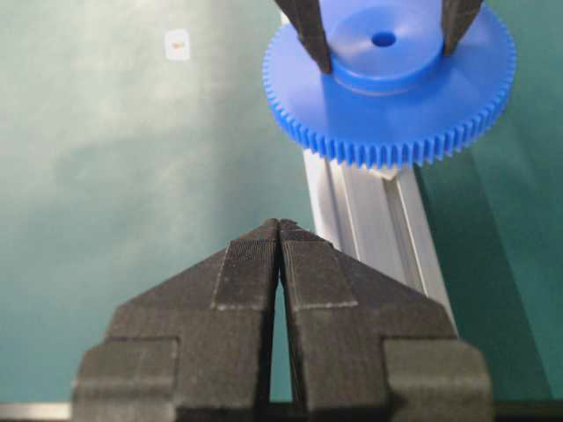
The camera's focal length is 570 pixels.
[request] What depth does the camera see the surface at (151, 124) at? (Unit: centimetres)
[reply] Somewhere near 38.2 centimetres.
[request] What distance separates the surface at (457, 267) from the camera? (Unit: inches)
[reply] Around 12.3 inches.
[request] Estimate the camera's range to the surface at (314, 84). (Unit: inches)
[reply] Estimated at 9.8 inches.
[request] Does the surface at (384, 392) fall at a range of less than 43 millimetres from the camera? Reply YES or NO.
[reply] NO
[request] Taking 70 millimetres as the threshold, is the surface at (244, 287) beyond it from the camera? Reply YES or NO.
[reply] YES
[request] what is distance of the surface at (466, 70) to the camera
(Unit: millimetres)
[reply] It's about 233 millimetres away.
